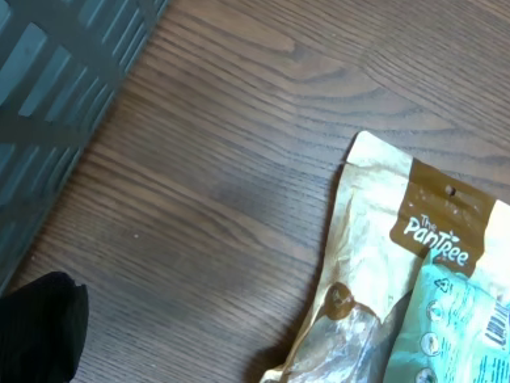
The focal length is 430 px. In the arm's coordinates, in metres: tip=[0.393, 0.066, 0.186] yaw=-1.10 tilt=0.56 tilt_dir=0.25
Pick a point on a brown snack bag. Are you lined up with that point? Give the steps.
Brown snack bag: at (409, 213)
Where the gripper would land: (245, 223)
Offset right in the image ≈ 0.107 m
Offset up in the image ≈ 0.008 m
Image right, in the arm's axes = (cos(yaw), sin(yaw)) = (cos(-1.10), sin(-1.10)) = (0.454, -0.891)
Image up, in the arm's axes = (-sin(yaw), cos(yaw)) = (0.891, 0.454)
Move = offset right × image right + offset up × image up = 0.107 × (0.454, -0.891) + 0.008 × (0.891, 0.454) = (0.056, -0.092) m
Goal = tip + move = (0.393, 0.066) + (0.056, -0.092) = (0.449, -0.026) m
Length of the move = √(0.056² + (-0.092)²) = 0.108 m
Lined up (within 0.02 m)? 0.108 ≥ 0.02, so no
